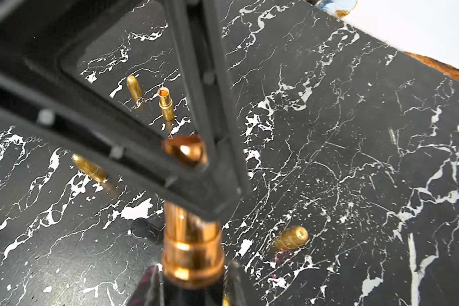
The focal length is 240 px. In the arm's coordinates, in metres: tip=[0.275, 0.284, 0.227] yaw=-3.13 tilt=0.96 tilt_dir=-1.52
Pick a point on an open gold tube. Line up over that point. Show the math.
Open gold tube: at (166, 104)
Where the gripper would land: (196, 276)
Offset right in the picture ≈ -0.054 m
Offset up in the picture ≈ 0.204 m
Picture right, in the arm's axes = (cos(yaw), sin(yaw)) = (cos(-3.13), sin(-3.13)) = (-1.000, -0.012)
Picture up, in the arm's axes = (-sin(yaw), cos(yaw)) = (0.012, -1.000)
Move = offset right * picture right + offset up * picture up = -0.054 * (-1.000, -0.012) + 0.204 * (0.012, -1.000) = (0.056, -0.203) m
Goal = tip + move = (0.275, 0.284) + (0.056, -0.203) = (0.331, 0.081) m
Length of the move = sqrt(0.056^2 + (-0.203)^2) = 0.211 m
Lined up before the move (within 0.02 m)? 0.211 >= 0.02, so no
